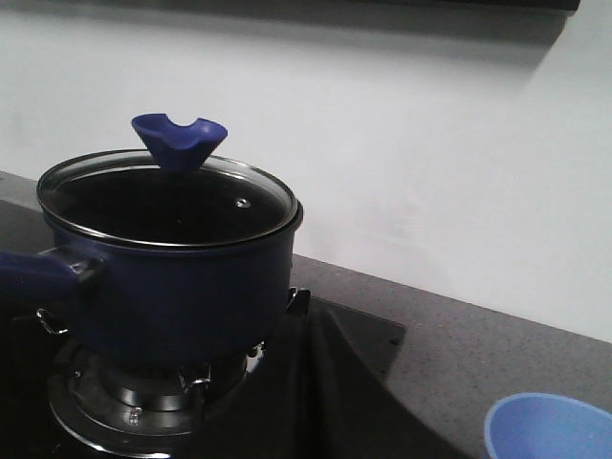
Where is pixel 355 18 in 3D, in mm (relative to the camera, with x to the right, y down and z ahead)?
(48, -212, 496)

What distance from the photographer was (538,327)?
506 mm

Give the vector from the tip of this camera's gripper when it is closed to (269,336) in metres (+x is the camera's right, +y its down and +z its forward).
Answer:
(-0.029, 0.049, 0.206)

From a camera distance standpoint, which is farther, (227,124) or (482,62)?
(227,124)

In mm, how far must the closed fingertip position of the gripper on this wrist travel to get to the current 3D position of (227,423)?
50

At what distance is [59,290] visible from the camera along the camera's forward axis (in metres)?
0.23

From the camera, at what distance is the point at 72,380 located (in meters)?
0.33

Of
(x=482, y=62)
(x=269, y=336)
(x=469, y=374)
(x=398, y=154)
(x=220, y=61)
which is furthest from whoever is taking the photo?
(x=220, y=61)

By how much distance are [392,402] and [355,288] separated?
1.562ft

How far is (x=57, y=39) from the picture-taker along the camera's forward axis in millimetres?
663

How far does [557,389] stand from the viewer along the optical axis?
0.41 m

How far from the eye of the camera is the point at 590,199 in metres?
0.46

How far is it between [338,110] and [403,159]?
0.303 ft

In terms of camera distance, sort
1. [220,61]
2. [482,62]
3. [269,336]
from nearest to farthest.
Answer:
[269,336], [482,62], [220,61]

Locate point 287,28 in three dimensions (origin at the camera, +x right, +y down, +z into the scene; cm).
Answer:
(-2.5, -21.5, 52.9)

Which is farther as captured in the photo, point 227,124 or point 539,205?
point 227,124

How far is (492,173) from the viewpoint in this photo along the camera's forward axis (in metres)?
0.48

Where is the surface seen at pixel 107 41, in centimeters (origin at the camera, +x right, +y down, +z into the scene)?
(-27.0, -23.8, 63.1)

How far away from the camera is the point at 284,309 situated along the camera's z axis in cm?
33.9

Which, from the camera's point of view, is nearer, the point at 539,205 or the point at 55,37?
the point at 539,205

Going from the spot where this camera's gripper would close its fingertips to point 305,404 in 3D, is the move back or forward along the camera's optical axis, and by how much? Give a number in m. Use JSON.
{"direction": "back", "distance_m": 0.023}

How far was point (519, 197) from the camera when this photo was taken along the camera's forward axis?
482 mm

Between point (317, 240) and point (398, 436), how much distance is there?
0.53 m

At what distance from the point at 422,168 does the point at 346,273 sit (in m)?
0.16

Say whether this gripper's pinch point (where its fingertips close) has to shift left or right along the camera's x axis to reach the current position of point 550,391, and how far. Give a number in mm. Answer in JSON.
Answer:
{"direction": "right", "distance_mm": 208}

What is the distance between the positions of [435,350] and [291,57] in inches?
13.83

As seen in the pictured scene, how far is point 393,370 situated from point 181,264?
242 millimetres
